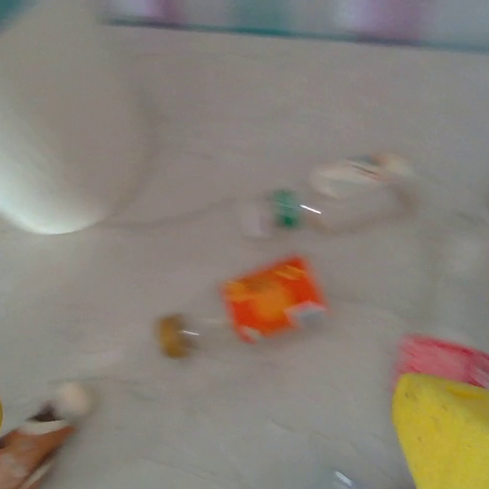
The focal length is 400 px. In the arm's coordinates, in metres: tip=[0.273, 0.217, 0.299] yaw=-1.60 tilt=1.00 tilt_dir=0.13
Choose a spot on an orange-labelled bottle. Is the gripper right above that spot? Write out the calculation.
Orange-labelled bottle: at (271, 299)
Where the gripper would land: (274, 452)
Offset right in the picture ≈ 0.014 m
Offset up in the picture ≈ 0.111 m
Picture right, in the arm's axes = (cos(yaw), sin(yaw)) = (cos(-1.60), sin(-1.60)) = (-0.029, -1.000)
Picture up, in the arm's axes = (-sin(yaw), cos(yaw)) = (1.000, -0.029)
Move = offset right × picture right + offset up × picture up = 0.014 × (-0.029, -1.000) + 0.111 × (1.000, -0.029) = (0.111, -0.017) m
New position = tip + move = (0.273, 0.217) + (0.111, -0.017) = (0.384, 0.200) m
Length of the move = √(0.111² + (-0.017)²) = 0.112 m
Lined up (within 0.02 m)? 0.112 ≥ 0.02, so no
